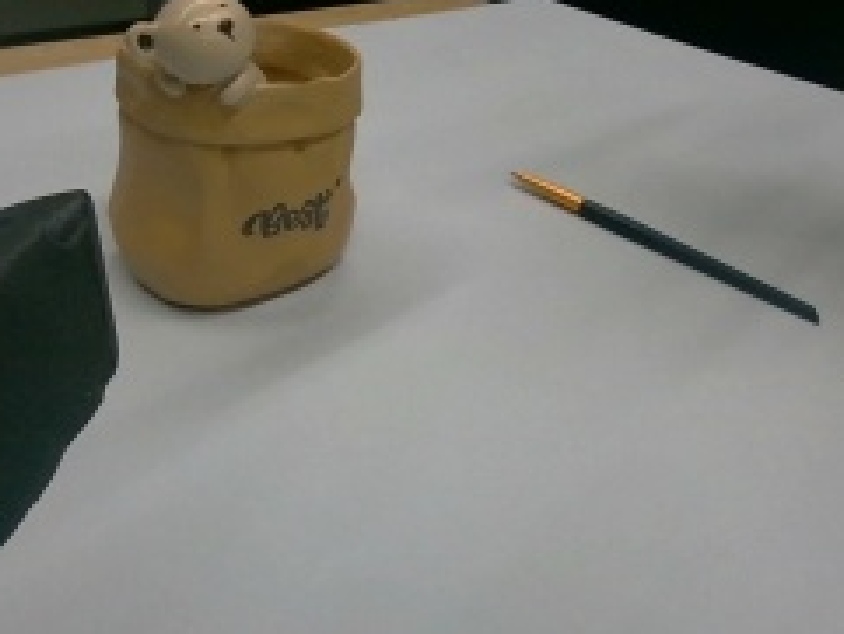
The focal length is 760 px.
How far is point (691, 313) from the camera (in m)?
0.295
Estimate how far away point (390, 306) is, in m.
0.272
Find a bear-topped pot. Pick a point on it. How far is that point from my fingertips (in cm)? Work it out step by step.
Where the fingertips would meet: pixel (498, 258), depth ≈ 11.2 cm
Bear-topped pot: pixel (232, 187), depth ≈ 23.3 cm
Forward = object depth - fingertip depth = 23.3 - 11.2 = 12.1 cm
Right of the fingertips ≈ -7.0 cm
Down from the fingertips ≈ -2.0 cm
Straight-line distance = √(forward² + right² + down²) = √(12.1² + (-7.0)² + (-2.0)²) = 14.1 cm
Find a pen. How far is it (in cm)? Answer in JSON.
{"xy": [562, 197], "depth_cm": 35.5}
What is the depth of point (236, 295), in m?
0.252
